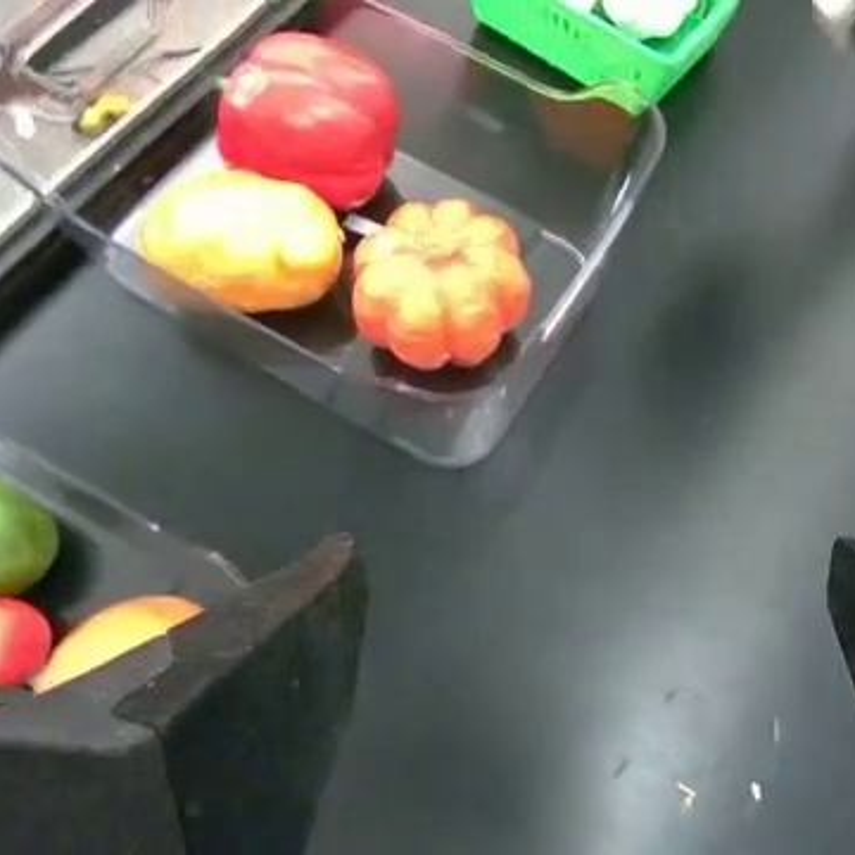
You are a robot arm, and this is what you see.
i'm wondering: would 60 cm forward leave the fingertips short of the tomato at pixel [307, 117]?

nope

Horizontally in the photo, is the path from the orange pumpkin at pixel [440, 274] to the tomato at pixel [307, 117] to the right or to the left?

left

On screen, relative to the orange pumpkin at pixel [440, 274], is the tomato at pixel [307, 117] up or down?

up

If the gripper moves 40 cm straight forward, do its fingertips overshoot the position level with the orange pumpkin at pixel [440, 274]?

yep

